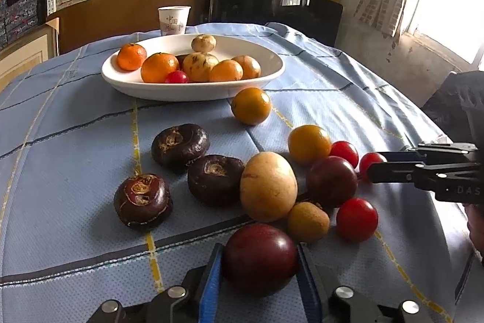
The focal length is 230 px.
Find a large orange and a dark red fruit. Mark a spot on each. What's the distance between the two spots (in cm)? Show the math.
Large orange: pixel (131, 57), depth ≈ 23.3 cm
Dark red fruit: pixel (259, 256), depth ≈ 10.4 cm
Gap in the image plane ≈ 28.2 cm
Depth gap = 23.3 - 10.4 = 12.9 cm
Total distance = sqrt(gap in the image plane^2 + depth gap^2) = sqrt(28.2^2 + 12.9^2) = 31.0 cm
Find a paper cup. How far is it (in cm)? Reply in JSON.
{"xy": [172, 17], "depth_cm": 34.2}
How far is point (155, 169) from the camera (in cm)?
16.6
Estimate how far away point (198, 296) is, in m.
0.077
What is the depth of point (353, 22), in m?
1.203
